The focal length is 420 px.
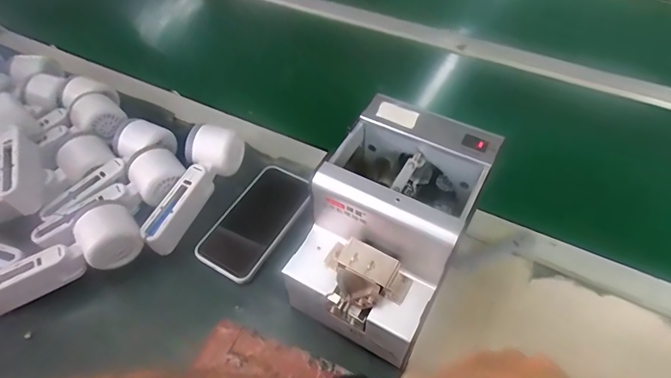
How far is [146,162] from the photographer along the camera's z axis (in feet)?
1.495

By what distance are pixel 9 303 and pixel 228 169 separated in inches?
9.97

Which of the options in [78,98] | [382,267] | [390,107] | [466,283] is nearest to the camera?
[382,267]

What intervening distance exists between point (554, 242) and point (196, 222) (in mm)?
396

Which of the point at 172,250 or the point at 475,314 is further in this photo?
the point at 172,250

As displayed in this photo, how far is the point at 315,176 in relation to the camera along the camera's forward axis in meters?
0.333

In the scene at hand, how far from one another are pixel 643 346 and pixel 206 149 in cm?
47.9

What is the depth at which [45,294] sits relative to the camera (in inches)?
16.22

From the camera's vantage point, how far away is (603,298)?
40.9 cm

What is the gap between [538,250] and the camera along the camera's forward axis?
1.463 ft

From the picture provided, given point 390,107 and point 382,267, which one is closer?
point 382,267

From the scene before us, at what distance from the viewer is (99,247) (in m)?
0.418

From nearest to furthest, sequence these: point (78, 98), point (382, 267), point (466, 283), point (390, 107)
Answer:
1. point (382, 267)
2. point (390, 107)
3. point (466, 283)
4. point (78, 98)

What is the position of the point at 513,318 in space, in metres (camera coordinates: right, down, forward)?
(0.174, 0.127, 0.410)

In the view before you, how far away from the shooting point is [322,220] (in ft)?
1.217

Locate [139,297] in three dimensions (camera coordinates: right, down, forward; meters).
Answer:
(-0.216, 0.120, 0.455)

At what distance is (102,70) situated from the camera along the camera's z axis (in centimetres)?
59.3

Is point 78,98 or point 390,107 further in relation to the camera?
point 78,98

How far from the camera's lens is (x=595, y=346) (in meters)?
0.387

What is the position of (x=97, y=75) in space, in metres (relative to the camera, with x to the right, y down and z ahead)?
(-0.320, -0.153, 0.557)

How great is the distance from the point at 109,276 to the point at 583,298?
483 millimetres

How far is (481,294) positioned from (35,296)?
0.445m

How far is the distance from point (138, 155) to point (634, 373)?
0.524m
